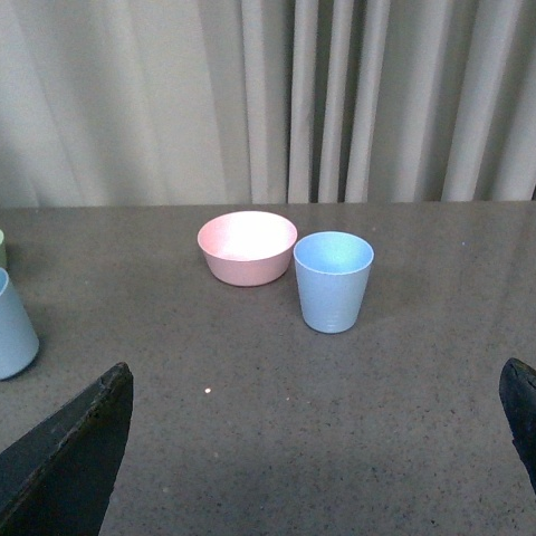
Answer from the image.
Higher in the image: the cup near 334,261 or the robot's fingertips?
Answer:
the cup near 334,261
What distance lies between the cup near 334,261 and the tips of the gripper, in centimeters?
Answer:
37.0 cm
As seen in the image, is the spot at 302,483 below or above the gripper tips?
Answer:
below
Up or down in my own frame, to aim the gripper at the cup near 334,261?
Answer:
down
